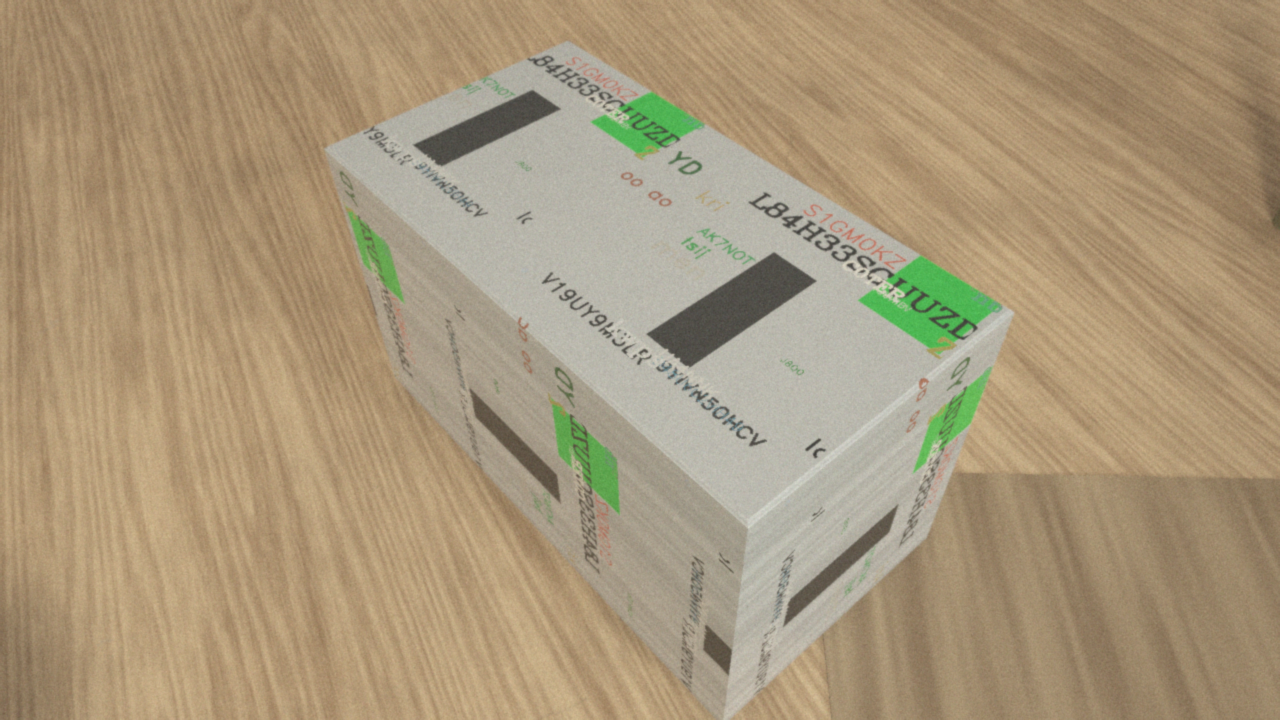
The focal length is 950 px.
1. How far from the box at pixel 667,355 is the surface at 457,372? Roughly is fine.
67 millimeters
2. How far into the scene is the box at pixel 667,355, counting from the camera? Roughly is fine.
159 millimeters
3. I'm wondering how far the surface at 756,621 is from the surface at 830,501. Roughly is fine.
27 millimeters
